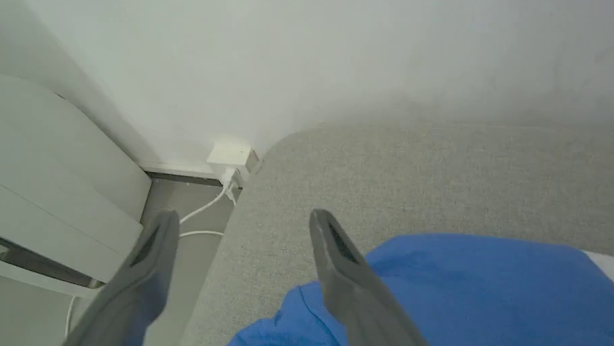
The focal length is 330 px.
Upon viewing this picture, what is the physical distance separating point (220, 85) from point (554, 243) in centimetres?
50.4

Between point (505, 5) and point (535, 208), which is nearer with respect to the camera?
point (535, 208)

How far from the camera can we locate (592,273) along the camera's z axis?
21.0 centimetres

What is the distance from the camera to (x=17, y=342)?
2.369 feet

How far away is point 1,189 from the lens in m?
0.47

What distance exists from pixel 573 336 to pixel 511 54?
307 mm

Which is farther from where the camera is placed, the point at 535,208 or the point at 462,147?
the point at 462,147

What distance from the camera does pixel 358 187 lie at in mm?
317

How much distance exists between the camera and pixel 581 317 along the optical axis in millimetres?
188

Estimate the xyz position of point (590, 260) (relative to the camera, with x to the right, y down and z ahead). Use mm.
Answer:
(174, 54, 223)

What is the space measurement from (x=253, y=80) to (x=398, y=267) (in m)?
0.41

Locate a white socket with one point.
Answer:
(229,155)

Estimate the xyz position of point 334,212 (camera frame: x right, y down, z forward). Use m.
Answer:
(0.024, 0.036, 0.307)

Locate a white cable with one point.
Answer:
(201, 210)

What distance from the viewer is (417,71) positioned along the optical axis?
0.44 meters

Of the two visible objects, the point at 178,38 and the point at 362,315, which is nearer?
the point at 362,315

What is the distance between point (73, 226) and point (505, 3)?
2.476 ft

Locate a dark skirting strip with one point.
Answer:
[178,177]

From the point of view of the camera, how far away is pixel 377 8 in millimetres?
384

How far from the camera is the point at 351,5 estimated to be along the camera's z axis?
38.9cm
